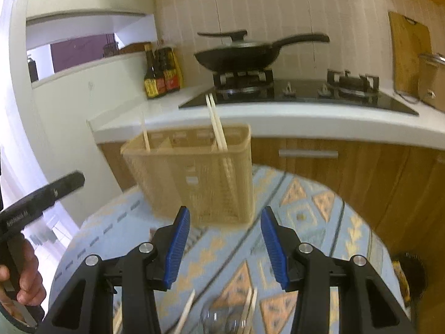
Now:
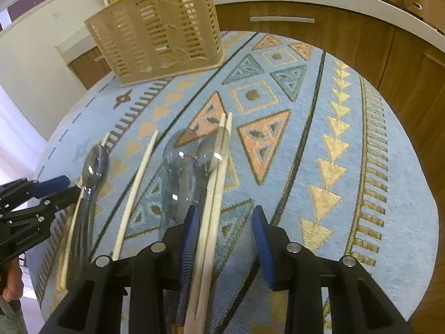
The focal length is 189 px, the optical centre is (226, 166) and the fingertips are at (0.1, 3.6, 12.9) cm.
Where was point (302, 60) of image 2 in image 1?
[322, 222]
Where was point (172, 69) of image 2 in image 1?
[205, 220]
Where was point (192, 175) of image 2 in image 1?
out of view
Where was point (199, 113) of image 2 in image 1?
[230, 282]
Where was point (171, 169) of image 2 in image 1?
[207, 330]
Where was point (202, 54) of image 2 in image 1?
[234, 214]
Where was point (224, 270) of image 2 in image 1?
out of view
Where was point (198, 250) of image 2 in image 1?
out of view
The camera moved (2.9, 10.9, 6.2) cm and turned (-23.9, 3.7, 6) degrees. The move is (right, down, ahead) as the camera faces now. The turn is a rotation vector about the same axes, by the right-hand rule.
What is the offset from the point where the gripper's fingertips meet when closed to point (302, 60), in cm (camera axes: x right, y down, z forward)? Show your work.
Same point in image 1: (322, 222)
Lens distortion: too large to triangulate
Depth ≈ 22.5 cm
Right of the camera ≈ 10.9 cm
Down from the camera ≈ -15.3 cm
From the fingertips = (right, down, depth) - fingertips = (10.9, -15.3, 22.5) - (0.1, 3.6, 12.9) = (10.8, -18.9, 9.6) cm
If I closed now, would that point be between the fingertips? no
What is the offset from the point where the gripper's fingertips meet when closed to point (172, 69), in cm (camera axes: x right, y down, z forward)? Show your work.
Same point in image 1: (205, 220)
Lens distortion: too large to triangulate
Depth ≈ 24.1 cm
Right of the camera ≈ -7.9 cm
Down from the camera ≈ -14.2 cm
From the fingertips = (right, down, depth) - fingertips = (-7.9, -14.2, 24.1) - (0.1, 3.6, 12.9) = (-8.0, -17.8, 11.2) cm
If I closed now, would that point be between the fingertips? no
